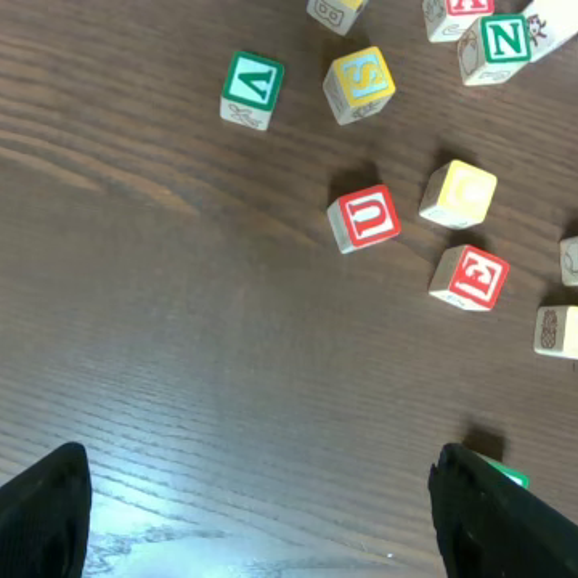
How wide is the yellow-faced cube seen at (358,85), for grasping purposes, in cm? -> 3.7 cm
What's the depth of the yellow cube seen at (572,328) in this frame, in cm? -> 30.2 cm
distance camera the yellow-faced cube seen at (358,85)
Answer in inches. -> 11.8 in
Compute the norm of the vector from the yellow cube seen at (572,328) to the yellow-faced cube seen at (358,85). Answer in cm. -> 18.8 cm
